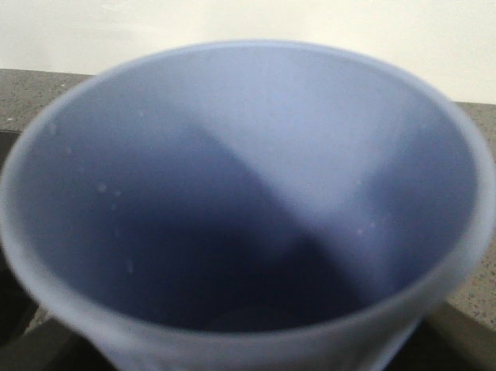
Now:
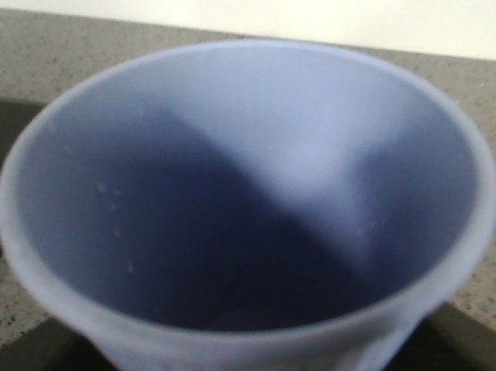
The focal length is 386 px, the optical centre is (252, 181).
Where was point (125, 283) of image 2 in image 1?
on the gripper
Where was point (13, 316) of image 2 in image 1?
hidden
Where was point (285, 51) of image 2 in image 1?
moved
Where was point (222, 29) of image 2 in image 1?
hidden
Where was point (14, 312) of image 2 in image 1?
hidden
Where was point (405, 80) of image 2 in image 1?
moved
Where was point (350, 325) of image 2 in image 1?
on the gripper
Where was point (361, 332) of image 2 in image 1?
on the gripper
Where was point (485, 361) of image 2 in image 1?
on the gripper
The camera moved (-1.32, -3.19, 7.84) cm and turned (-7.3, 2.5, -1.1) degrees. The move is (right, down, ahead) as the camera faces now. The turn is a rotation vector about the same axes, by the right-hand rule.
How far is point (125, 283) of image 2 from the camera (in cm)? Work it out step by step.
Match in image 1: it moves with the camera, so can't triangulate
Estimated depth ≈ 9.0 cm
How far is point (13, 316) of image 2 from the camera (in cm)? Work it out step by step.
Match in image 1: hidden, so can't triangulate
Estimated depth ≈ 16.9 cm
